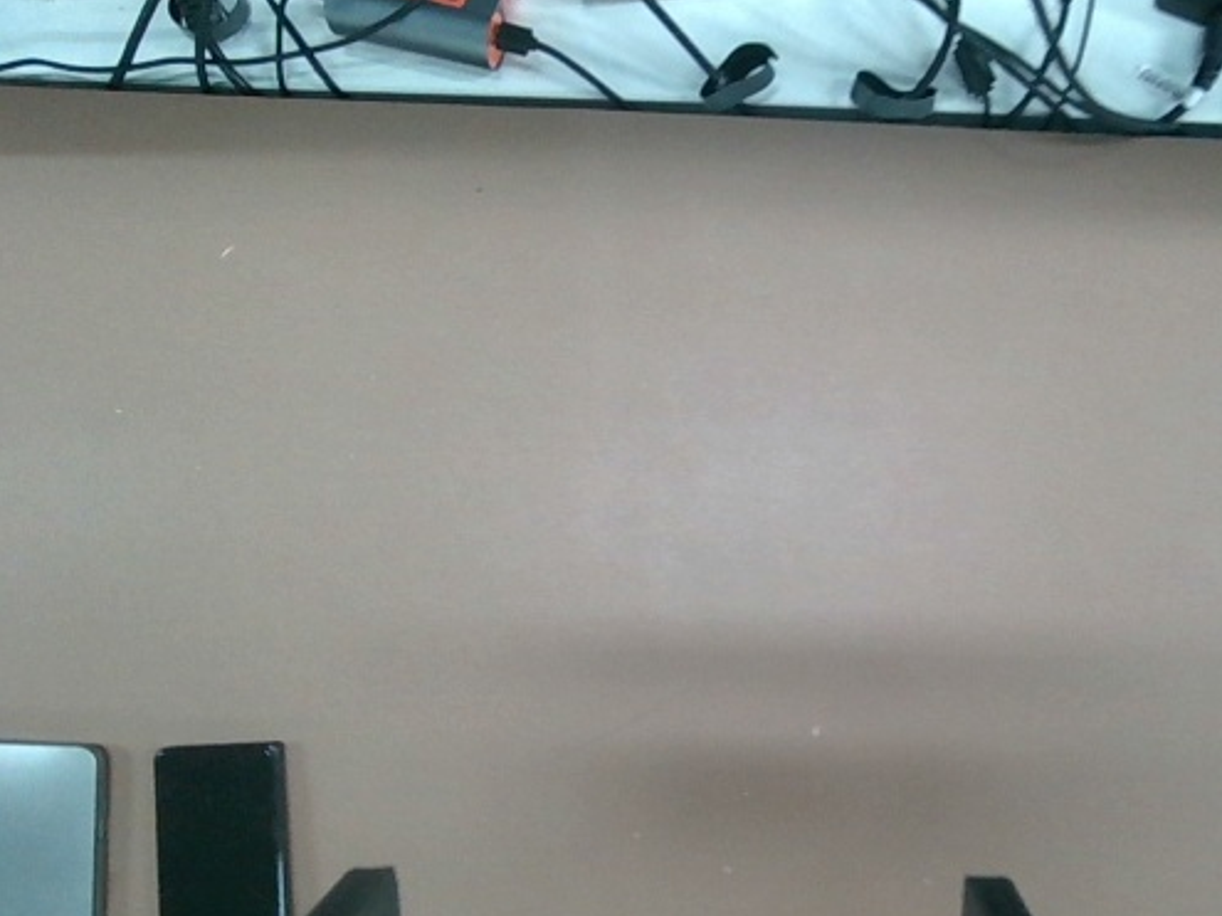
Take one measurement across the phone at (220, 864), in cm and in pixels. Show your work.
True size ≈ 7.4 cm
Endpoints: (160, 867), (288, 862)
Size in the image = √((288 − 160)² + (867 − 862)²) = 128 px
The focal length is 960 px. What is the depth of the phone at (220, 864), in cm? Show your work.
Depth = focal length × true size ÷ size in the image = 960 × 7.4 ÷ 128 = 55.5 cm
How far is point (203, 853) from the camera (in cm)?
53.5
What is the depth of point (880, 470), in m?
0.538
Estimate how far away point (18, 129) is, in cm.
54.8
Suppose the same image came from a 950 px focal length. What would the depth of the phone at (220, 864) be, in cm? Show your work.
Depth = focal length × true size ÷ size in the image = 950 × 7.4 ÷ 128 = 54.9 cm
